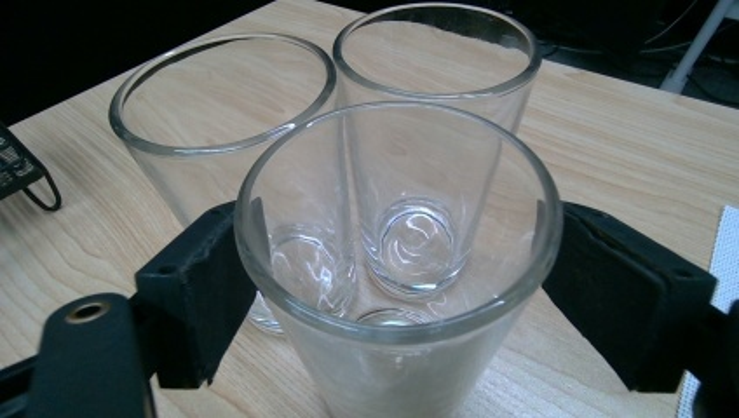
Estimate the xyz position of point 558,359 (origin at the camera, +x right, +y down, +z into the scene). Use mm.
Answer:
(79, 63, 157)

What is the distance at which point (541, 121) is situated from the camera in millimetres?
262

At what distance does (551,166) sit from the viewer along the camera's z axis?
23.3 centimetres

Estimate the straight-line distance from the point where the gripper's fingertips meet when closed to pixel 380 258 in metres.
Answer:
0.056

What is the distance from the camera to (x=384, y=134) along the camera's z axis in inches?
4.40

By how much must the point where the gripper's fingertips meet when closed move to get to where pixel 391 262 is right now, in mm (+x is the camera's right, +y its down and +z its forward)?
(1, 16, 52)

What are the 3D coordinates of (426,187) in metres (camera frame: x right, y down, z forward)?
(0.019, -0.007, 0.126)

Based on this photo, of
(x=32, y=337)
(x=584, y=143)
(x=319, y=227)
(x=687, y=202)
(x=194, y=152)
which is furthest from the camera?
(x=584, y=143)

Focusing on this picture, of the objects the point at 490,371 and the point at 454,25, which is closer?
the point at 454,25

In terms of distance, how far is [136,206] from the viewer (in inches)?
9.02

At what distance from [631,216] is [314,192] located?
0.598 feet

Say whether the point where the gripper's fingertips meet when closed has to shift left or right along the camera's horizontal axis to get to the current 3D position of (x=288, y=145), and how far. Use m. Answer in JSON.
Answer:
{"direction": "left", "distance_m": 0.029}

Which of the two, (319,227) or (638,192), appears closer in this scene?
(319,227)

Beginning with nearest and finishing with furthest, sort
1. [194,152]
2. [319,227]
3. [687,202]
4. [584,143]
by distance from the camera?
[194,152] < [319,227] < [687,202] < [584,143]

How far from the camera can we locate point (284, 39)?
0.410 feet

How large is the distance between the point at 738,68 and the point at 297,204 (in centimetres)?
199.4

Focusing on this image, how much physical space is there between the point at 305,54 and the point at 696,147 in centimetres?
25.5

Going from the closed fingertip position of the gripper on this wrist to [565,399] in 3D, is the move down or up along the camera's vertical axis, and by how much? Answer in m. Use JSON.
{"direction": "down", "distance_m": 0.068}

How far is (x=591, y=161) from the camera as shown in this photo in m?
0.234

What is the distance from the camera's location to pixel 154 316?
0.065m

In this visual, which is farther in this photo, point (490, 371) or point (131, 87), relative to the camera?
point (490, 371)

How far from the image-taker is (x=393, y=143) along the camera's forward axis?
11.3 cm

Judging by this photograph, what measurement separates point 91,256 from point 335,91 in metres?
0.183

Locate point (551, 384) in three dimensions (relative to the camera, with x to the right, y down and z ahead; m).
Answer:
(0.073, 0.070, 0.151)

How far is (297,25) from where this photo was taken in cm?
38.5

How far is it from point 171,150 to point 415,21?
9.4 centimetres

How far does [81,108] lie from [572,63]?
1664 millimetres
